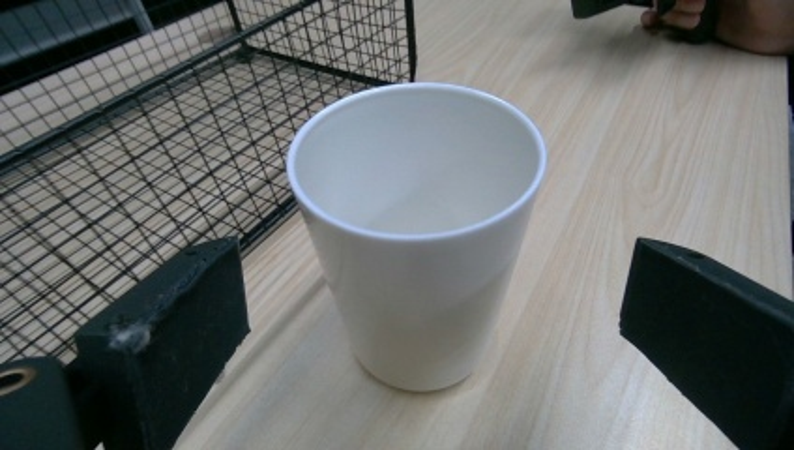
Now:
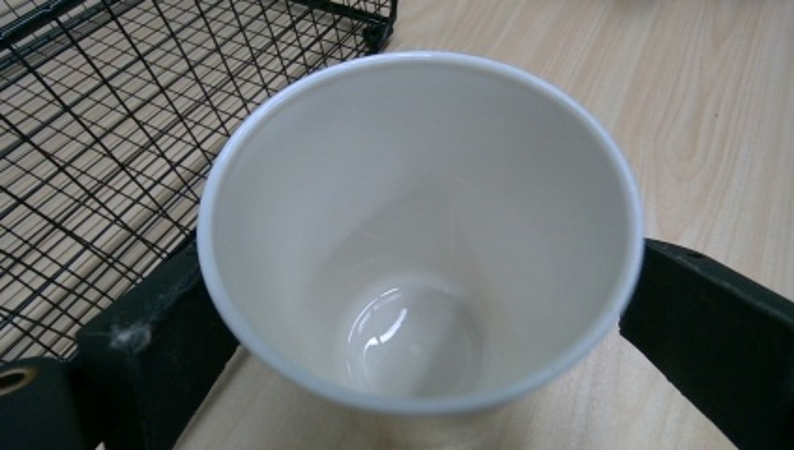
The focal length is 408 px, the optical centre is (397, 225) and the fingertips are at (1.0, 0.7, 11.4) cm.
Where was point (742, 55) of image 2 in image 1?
[698, 117]
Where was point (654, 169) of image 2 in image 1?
[622, 199]
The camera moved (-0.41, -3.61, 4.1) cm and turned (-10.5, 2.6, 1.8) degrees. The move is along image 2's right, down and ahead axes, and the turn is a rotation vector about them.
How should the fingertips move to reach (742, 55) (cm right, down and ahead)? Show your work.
In image 1: (698, 117)
Lens distortion: small
Without the rotation = (698, 117) rotated by (10.5, -2.6, -1.8) degrees = (685, 27)
Shift in x = 685 - 742 = -57 px
Pixels from centre = 685 - 397 = 288 px
Depth = (focal length * move right - pixels from centre * move ahead) / shift = (408 * (-0.41) - 288 * 4.1) / (-57) = (-167.28 - 1180.8) / (-57) = -1348.08 / (-57) = 23.7 cm
Right of the camera ~ 20.3 cm
Down from the camera ~ -10.0 cm
Offset = (right, down, depth) - fingertips = (20.3, -10.0, 23.7) - (1.0, 0.7, 11.4) = (19.3, -10.7, 12.3) cm
If I closed now, would that point be between the fingertips? no
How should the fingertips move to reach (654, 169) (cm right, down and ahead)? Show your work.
In image 1: (622, 199)
Lens distortion: small
Without the rotation = (622, 199) rotated by (10.5, -2.6, -1.8) degrees = (603, 117)
Shift in y = 117 - 169 = -52 px
Pixels from centre = 117 - 225 = -108 px
Depth = (focal length * move down - pixels from centre * move ahead) / shift = (408 * (-3.61) - (-108) * 4.1) / (-52) = (-1472.88 - (-442.8)) / (-52) = -1030.08 / (-52) = 19.8 cm
Right of the camera = (x - centre x) * depth / focal length = (654 - 397) * 19.8 / 408 = 12.5 cm
Down from the camera = (y - centre y) * depth / focal length = (169 - 225) * 19.8 / 408 = -2.7 cm
Offset = (right, down, depth) - fingertips = (12.5, -2.7, 19.8) - (1.0, 0.7, 11.4) = (11.5, -3.4, 8.4) cm
If I closed now, would that point be between the fingertips? no
